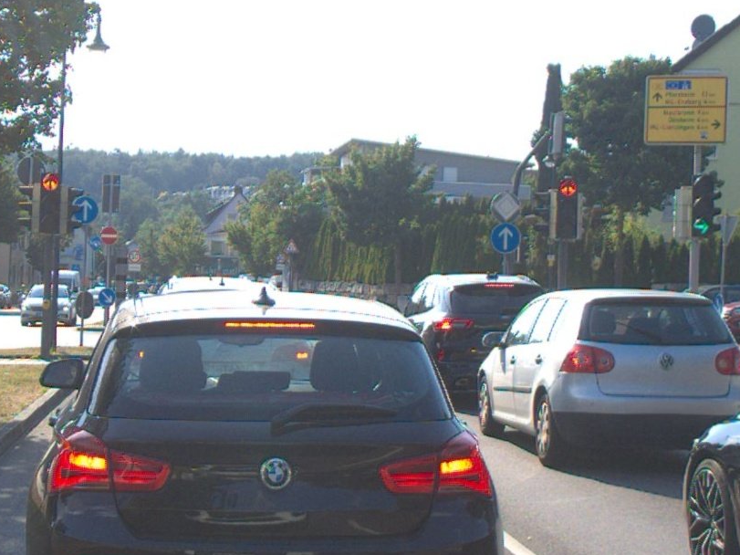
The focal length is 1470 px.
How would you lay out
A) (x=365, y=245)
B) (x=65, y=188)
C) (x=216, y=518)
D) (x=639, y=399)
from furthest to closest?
(x=365, y=245), (x=65, y=188), (x=639, y=399), (x=216, y=518)

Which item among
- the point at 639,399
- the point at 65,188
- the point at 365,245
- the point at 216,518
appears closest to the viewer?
the point at 216,518

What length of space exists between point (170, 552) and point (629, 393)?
797 cm

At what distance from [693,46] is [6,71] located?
198 ft

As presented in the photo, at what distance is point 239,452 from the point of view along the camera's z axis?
4834 millimetres

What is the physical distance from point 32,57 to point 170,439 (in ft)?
44.3

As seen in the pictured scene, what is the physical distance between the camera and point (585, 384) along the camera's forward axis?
1238cm

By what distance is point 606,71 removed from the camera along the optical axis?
5584 cm

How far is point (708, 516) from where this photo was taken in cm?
799

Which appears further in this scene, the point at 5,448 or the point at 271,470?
the point at 5,448

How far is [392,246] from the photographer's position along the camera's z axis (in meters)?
66.4

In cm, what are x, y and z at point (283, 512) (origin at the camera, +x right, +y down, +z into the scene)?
(-29, 74, 485)

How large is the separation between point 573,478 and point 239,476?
7395 millimetres

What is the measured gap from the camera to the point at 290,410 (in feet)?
16.3

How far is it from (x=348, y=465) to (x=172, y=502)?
1.94 feet

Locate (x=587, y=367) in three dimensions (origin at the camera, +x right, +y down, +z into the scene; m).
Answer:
(1.78, 0.71, 12.46)

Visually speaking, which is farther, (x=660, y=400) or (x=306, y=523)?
(x=660, y=400)

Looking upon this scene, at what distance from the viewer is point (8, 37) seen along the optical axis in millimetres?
15939

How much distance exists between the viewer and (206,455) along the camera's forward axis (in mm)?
4829

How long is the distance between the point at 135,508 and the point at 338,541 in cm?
68

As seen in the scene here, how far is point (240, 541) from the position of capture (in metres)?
4.80

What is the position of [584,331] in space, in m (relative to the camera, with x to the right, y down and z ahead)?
(1.77, 0.43, 12.59)

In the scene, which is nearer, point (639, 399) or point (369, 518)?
point (369, 518)
